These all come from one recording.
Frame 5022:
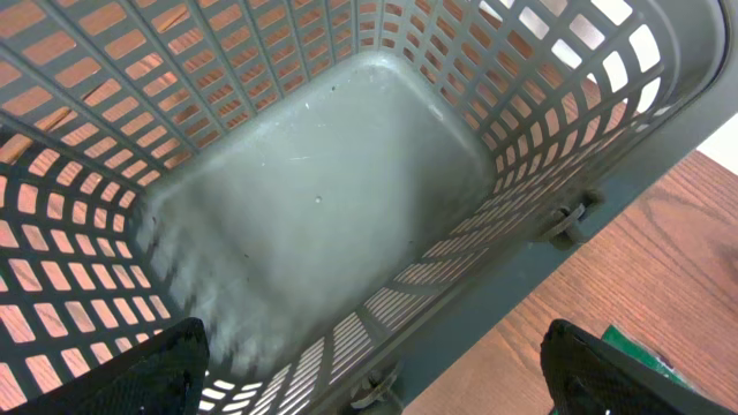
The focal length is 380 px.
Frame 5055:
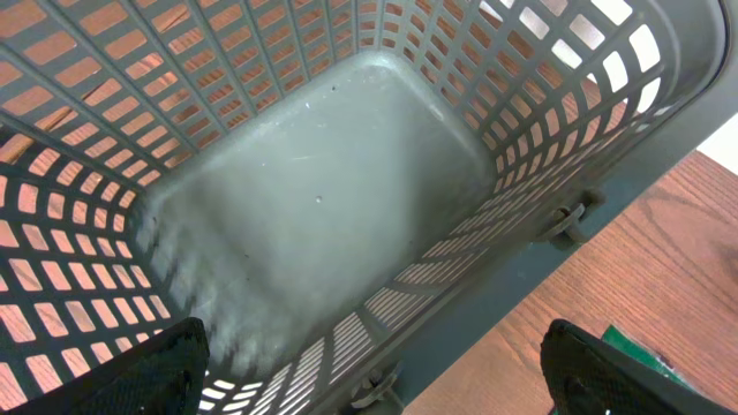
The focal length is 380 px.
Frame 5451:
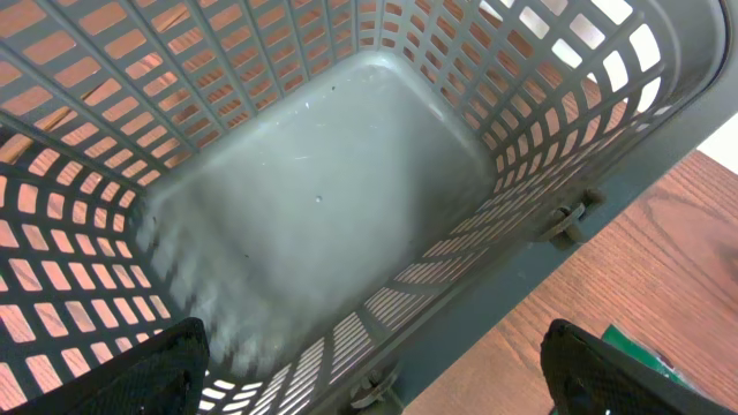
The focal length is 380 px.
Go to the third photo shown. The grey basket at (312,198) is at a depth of 40.1 cm.
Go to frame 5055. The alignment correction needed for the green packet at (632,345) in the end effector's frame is 28.4 cm right and 23.8 cm down.
